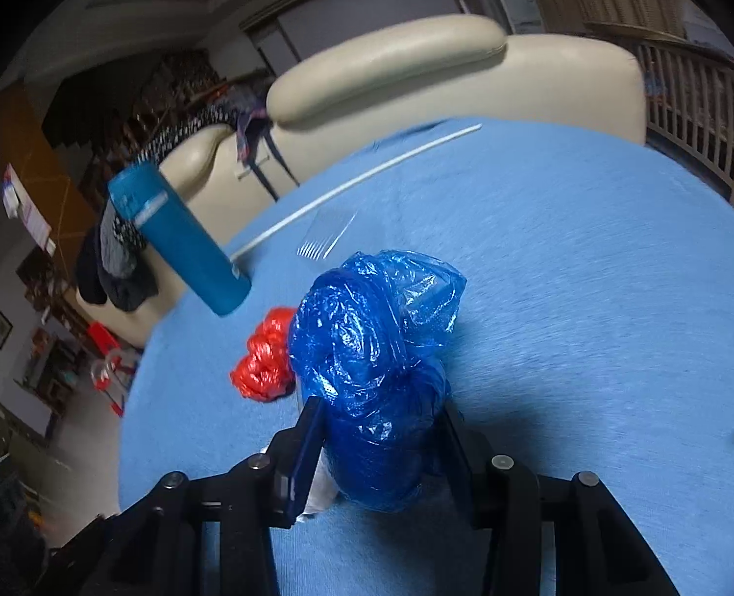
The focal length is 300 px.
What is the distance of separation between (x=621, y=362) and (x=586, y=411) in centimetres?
4.2

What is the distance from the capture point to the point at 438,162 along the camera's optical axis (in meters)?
0.415

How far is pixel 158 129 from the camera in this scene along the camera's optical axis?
231.0 centimetres

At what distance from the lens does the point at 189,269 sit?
0.312 m

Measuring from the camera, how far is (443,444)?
0.096m

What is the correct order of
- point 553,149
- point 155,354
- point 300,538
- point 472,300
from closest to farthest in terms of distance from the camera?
point 300,538
point 472,300
point 553,149
point 155,354

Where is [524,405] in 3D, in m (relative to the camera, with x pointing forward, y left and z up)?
(0.148, -0.091, -0.060)

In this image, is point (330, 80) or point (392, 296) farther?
point (330, 80)

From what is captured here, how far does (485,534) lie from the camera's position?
0.357ft

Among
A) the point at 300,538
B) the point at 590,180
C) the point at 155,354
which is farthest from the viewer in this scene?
the point at 155,354

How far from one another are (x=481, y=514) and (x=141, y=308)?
1.558 meters

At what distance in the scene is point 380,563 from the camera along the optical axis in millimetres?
116

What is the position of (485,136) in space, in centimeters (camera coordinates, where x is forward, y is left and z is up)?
(43.8, -19.9, 28.2)

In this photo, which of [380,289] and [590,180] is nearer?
[380,289]

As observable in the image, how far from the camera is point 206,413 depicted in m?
0.251

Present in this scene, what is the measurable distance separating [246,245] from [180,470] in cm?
37.3

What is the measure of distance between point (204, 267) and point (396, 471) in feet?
1.042

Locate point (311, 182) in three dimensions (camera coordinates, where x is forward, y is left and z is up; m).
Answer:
(0.573, 0.111, 0.234)

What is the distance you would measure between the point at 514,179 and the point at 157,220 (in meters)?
0.409

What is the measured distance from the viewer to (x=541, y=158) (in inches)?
12.86

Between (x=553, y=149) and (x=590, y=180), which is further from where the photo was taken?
(x=553, y=149)

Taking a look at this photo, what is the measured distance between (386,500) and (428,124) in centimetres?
62.7

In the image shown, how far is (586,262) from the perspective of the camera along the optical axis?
0.194 meters
